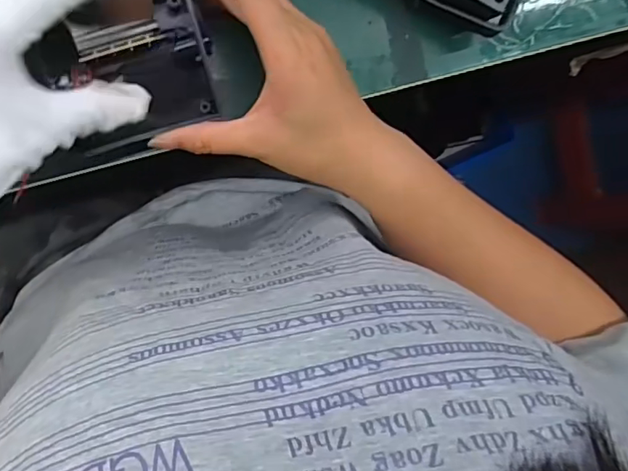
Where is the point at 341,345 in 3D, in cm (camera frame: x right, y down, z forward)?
(0.9, 4.4, 22.9)

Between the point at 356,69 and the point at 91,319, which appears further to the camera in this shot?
the point at 356,69

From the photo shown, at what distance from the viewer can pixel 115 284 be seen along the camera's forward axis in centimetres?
28.5

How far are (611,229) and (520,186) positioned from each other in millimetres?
173

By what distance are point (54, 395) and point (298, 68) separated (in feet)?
0.604

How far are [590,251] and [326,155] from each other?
41.39 inches

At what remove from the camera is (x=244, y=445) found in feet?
0.664

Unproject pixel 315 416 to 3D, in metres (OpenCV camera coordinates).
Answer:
(-0.002, 0.067, 0.213)

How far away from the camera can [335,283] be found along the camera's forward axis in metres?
0.260

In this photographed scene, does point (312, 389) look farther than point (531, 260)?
No

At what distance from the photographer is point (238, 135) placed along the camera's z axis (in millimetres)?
285

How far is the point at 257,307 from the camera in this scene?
9.71 inches

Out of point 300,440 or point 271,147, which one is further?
point 271,147

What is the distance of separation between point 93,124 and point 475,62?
9.79 inches

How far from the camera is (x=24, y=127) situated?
0.719ft

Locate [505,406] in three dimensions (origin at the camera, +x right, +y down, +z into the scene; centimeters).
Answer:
(6.7, 6.2, 22.1)

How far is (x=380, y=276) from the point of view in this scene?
0.266 metres

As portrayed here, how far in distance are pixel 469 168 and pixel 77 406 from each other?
1091 millimetres

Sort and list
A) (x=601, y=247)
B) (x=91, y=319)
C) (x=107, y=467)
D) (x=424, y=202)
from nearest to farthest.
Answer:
1. (x=107, y=467)
2. (x=91, y=319)
3. (x=424, y=202)
4. (x=601, y=247)

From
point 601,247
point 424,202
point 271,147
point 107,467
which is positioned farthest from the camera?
point 601,247

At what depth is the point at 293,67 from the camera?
26.4cm

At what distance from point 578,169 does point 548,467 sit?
103.8cm

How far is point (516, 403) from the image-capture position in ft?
0.729
